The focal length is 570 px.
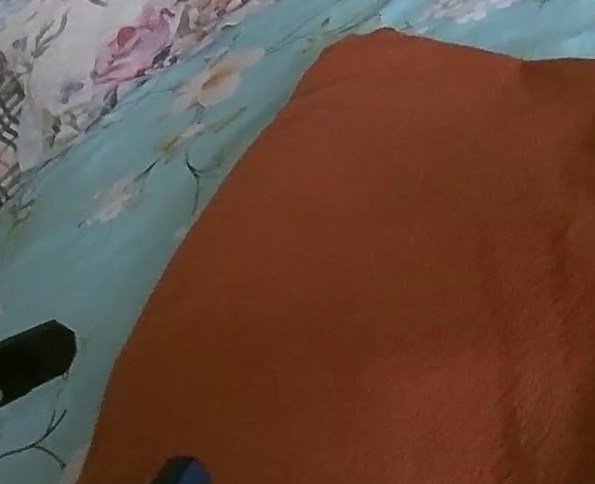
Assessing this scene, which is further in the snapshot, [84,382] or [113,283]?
[113,283]

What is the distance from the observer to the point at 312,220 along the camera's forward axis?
257 millimetres

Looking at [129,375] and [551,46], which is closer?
[129,375]

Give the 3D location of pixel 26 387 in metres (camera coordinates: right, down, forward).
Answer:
(-0.090, 0.043, 0.166)

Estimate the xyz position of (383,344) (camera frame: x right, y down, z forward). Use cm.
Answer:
(3.0, 3.6, 19.7)

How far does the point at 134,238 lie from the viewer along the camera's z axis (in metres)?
0.391

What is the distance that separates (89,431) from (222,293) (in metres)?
0.118

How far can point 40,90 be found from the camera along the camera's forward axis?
22.71 inches

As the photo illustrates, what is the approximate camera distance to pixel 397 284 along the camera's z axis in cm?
21.2

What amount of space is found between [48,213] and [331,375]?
0.389 m

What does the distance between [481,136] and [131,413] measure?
7.89 inches

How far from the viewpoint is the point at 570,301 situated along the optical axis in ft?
0.562

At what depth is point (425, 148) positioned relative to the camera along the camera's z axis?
264 mm

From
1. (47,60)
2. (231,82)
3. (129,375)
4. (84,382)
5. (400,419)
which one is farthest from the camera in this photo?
(47,60)

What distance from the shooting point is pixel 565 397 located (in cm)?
15.3

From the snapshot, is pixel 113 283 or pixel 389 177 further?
pixel 113 283

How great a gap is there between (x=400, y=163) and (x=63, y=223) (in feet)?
1.063

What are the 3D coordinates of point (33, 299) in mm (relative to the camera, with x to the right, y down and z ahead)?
(-206, 38, 406)

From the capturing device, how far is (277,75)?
0.457 m

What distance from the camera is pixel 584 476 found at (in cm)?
13.5

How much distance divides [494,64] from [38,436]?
0.337 metres

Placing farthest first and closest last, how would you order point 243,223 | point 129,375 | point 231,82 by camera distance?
point 231,82, point 243,223, point 129,375

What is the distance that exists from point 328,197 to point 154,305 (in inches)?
3.76
